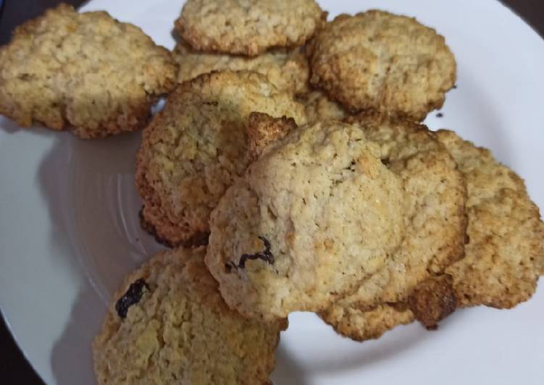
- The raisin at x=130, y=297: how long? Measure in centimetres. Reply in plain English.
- The object referred to as the raisin at x=130, y=297 is roughly 1.5 cm long.
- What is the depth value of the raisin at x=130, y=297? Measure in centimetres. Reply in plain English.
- The raisin at x=130, y=297 sits 25.7 cm from the camera.
